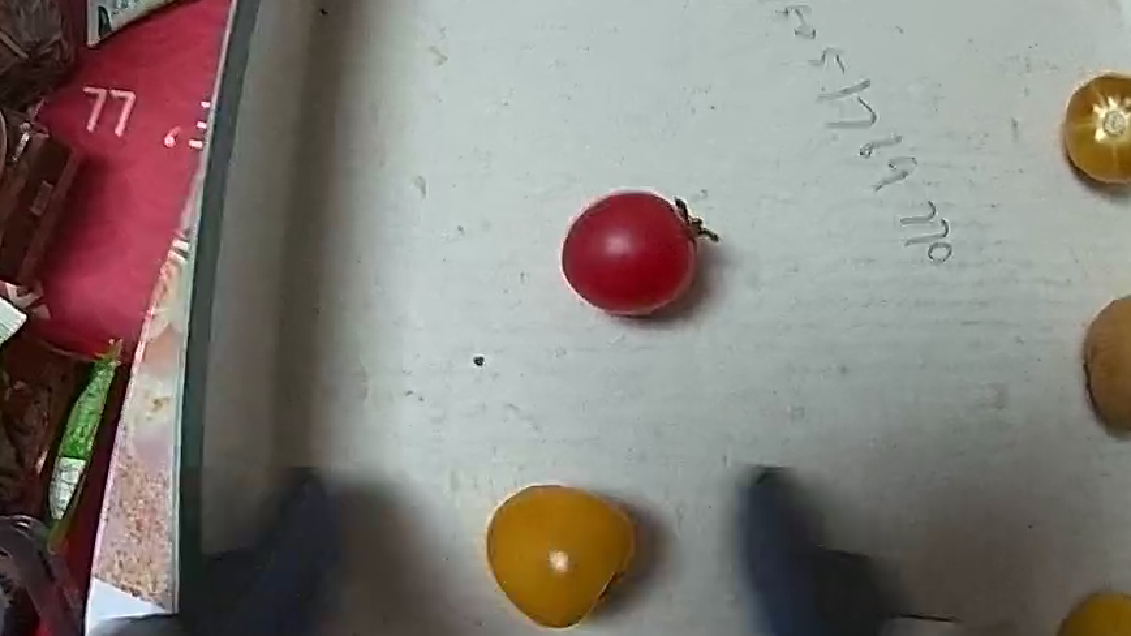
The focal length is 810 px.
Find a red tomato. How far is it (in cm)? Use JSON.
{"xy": [631, 249], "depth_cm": 12.2}
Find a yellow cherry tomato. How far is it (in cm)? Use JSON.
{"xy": [559, 550], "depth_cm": 11.1}
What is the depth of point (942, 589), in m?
0.12
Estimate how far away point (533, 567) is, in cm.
11.2
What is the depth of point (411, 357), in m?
0.14
